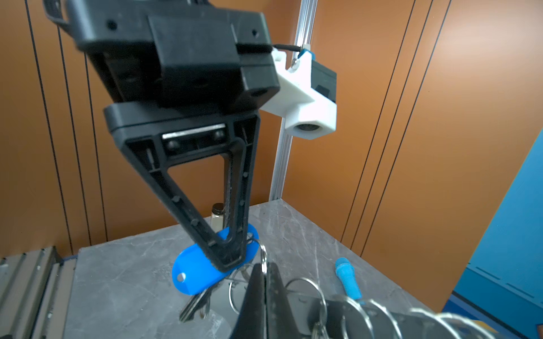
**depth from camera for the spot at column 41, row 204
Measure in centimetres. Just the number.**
44.7

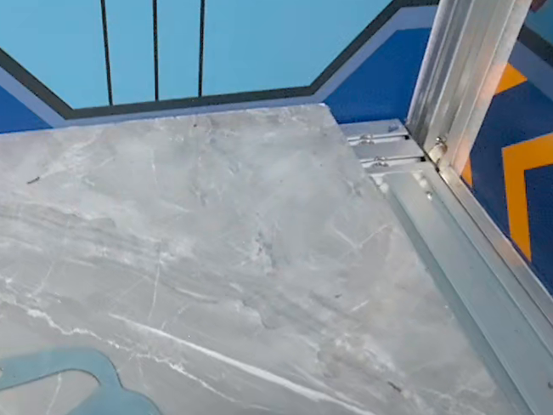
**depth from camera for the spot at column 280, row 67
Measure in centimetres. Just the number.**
49.0

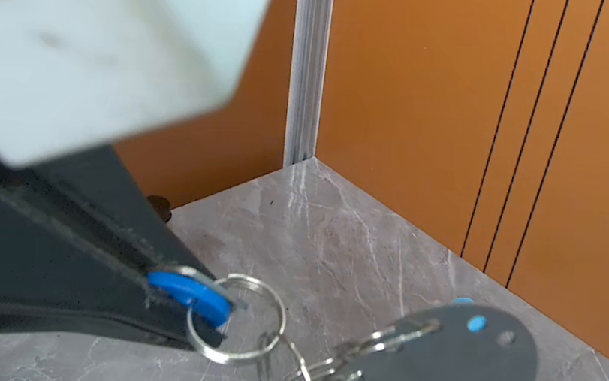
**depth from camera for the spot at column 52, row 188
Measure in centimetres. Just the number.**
10.2

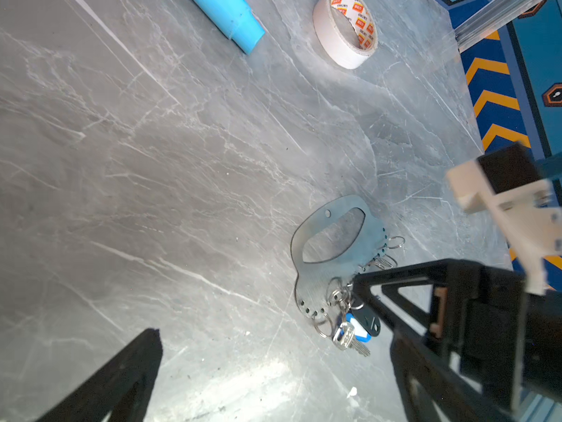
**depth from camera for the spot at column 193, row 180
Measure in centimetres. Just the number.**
18.6

